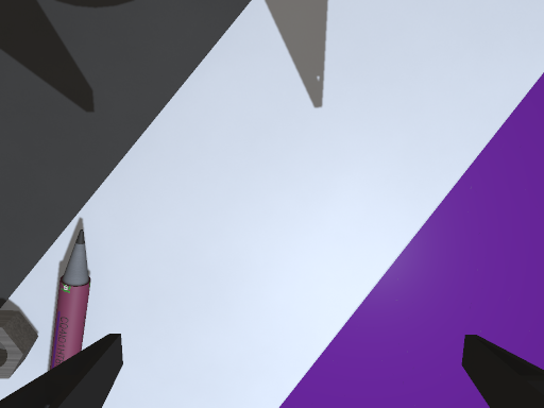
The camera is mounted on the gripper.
What do the fingertips have to move, sideways, up/down and forward/back, to reach the spot at pixel 129,208?
a. left by 8.1 centimetres / up by 1.7 centimetres / forward by 11.0 centimetres b. right by 8.1 centimetres / up by 1.7 centimetres / forward by 11.0 centimetres

a

Are the jaws nearer the spot at pixel 319,112 or the spot at pixel 112,329?
a. the spot at pixel 319,112 b. the spot at pixel 112,329

a

Compared with the jaws, is the marker on the left or the right?
a. left b. right

a

